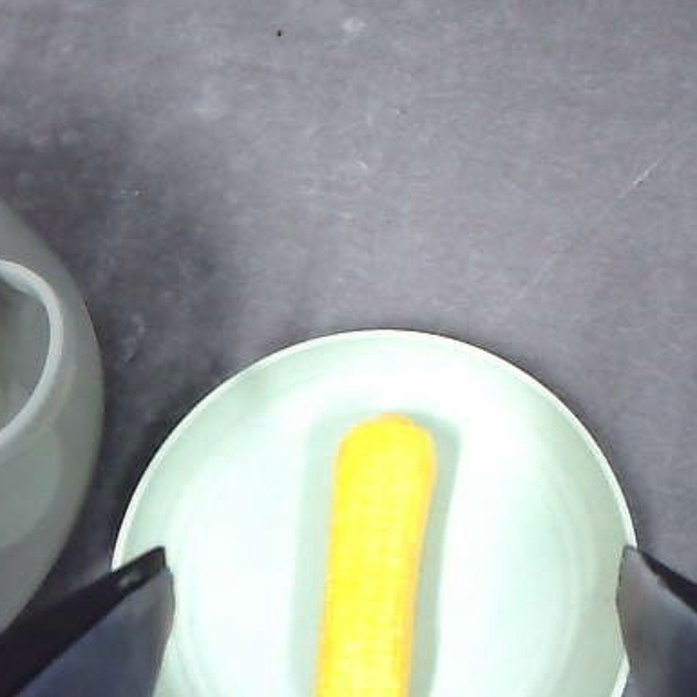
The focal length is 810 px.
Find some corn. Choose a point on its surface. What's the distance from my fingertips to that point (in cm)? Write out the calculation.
Where the fingertips would meet: pixel (395, 567), depth ≈ 13.4 cm
Corn: pixel (384, 477), depth ≈ 30.9 cm
Ahead = object depth − fingertip depth = 30.9 − 13.4 = 17.5 cm
Right of the fingertips ≈ -0.4 cm
Down from the fingertips ≈ 0.0 cm
Straight-line distance = √(ahead² + right² + down²) = √(17.5² + (-0.4)² + 0.0²) = 17.5 cm
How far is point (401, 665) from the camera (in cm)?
29.1
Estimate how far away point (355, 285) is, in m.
0.387
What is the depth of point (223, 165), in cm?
42.0
